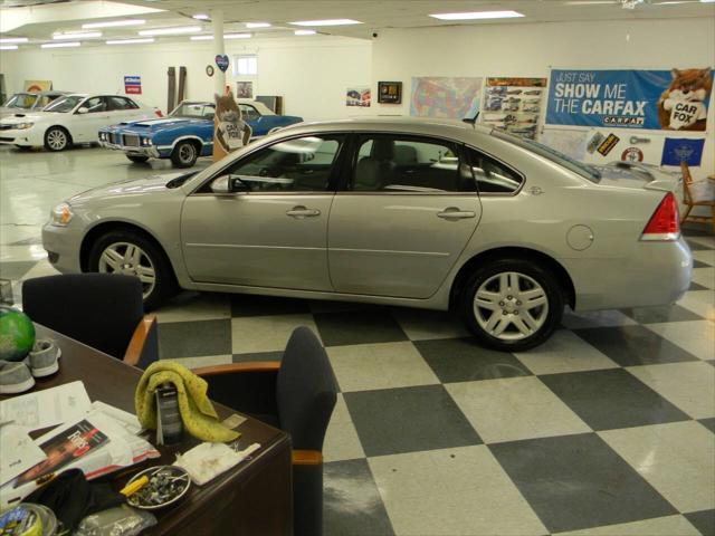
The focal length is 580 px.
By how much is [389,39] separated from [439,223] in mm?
6976

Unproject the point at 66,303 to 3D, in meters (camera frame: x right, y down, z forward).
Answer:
(-1.21, 0.15, 2.42)

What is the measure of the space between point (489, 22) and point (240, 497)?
27.7 ft

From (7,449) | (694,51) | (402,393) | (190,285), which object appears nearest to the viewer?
(7,449)

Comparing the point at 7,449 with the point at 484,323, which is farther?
the point at 484,323

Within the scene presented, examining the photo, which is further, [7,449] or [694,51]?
[694,51]

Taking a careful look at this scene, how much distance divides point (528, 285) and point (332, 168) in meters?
1.40

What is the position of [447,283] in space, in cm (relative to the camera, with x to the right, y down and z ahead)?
(55, 9, 356)

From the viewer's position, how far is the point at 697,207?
7.29m

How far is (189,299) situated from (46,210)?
4119 mm

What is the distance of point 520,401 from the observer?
3.07 meters

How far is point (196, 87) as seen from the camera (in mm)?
18859

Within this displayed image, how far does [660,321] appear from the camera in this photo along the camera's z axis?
4.18 meters

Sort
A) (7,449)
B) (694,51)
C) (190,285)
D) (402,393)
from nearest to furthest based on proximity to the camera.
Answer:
(7,449), (402,393), (190,285), (694,51)

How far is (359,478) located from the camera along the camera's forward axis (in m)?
2.45

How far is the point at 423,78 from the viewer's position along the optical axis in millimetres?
9258

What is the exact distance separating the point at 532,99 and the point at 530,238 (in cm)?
571

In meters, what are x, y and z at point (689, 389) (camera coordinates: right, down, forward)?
(1.84, 0.67, 3.23)

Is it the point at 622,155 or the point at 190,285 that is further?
the point at 622,155

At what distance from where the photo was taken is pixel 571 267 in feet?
11.1

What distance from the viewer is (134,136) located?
34.0 ft

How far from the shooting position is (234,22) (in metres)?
11.3

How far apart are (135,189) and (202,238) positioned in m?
0.65
